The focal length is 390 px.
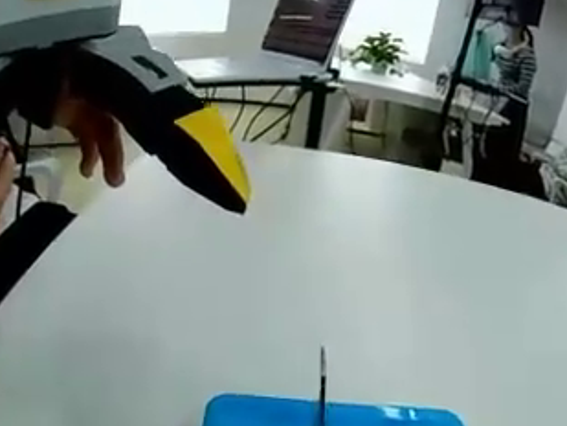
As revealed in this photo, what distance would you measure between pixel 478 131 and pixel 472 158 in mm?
171

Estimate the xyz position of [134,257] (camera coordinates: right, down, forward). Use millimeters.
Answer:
(-138, 36, 340)

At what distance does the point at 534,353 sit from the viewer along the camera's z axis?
0.891 feet

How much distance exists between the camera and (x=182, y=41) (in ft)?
13.22

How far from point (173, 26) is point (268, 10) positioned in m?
1.06

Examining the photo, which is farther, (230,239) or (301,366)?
(230,239)

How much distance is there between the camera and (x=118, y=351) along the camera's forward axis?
0.783 ft

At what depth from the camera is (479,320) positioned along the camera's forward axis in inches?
11.99

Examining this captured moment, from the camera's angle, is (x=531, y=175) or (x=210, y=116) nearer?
(x=210, y=116)

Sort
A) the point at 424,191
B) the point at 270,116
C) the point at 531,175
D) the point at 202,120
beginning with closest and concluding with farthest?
the point at 202,120, the point at 424,191, the point at 531,175, the point at 270,116

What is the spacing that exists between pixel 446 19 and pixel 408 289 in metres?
4.18

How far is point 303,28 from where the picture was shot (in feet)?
2.60

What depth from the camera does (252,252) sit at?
1.196 ft

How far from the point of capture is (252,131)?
3302mm

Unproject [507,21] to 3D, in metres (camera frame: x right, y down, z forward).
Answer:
(0.946, -0.943, 1.402)

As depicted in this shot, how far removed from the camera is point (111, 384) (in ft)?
0.70

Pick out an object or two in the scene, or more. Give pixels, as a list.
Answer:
- tweezers [322, 410]

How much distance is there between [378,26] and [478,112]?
92.23 inches
